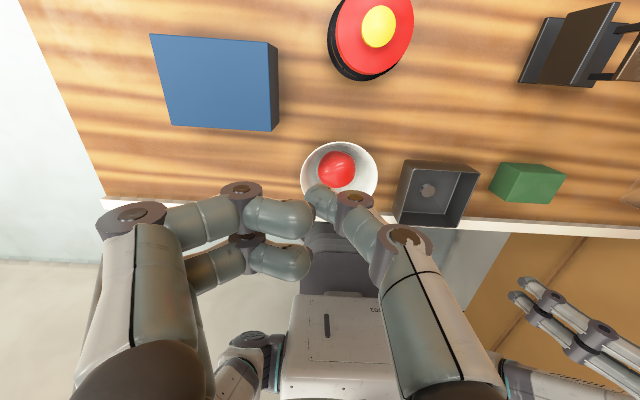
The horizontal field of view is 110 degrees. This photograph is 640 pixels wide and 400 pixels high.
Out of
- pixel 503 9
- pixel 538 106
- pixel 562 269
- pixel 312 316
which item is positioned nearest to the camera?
pixel 503 9

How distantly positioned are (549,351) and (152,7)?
1.59 meters

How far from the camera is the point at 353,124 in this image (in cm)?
43.4

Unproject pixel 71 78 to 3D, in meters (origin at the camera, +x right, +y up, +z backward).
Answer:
(-0.440, 0.215, -0.399)

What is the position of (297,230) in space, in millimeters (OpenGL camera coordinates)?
(-8, -11, -81)

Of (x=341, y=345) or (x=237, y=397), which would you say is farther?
(x=341, y=345)

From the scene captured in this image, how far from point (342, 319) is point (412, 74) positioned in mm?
591

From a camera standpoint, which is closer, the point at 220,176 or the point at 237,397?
the point at 237,397

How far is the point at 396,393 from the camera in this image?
45.7 cm

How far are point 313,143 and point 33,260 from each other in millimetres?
2780

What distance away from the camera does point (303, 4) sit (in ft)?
1.14

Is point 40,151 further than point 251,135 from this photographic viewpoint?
Yes

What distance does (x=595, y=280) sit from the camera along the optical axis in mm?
774

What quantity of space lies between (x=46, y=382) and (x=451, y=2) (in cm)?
219.6

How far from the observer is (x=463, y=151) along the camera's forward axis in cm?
45.8

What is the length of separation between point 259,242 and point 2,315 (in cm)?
252.5

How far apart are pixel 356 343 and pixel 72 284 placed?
7.397 ft

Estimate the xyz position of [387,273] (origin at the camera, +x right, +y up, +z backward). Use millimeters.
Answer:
(22, -24, -73)

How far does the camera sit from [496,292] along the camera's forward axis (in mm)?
1179

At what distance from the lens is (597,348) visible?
190 millimetres

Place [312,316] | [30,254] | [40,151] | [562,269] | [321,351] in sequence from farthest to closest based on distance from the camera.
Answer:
[30,254], [40,151], [562,269], [312,316], [321,351]

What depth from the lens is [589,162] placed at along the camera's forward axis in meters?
0.47

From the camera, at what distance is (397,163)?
471 mm
